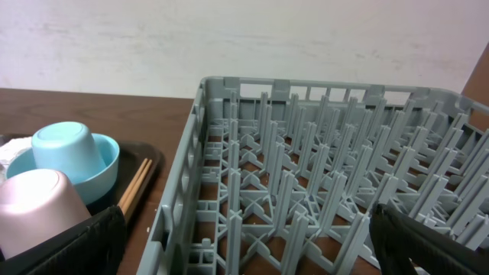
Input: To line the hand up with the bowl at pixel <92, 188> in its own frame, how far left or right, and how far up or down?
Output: Move the gripper 174 mm left and 102 mm down.
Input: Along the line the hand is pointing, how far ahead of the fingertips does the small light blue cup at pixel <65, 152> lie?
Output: Estimated 162 mm.
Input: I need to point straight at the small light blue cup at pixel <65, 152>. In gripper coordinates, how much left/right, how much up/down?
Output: It's 193 mm left and 55 mm down.
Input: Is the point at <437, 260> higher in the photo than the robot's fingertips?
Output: No.
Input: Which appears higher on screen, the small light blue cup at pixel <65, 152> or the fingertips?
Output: In the photo, the small light blue cup at pixel <65, 152> appears higher than the fingertips.
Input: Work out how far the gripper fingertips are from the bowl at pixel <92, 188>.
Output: I estimate 258 mm.
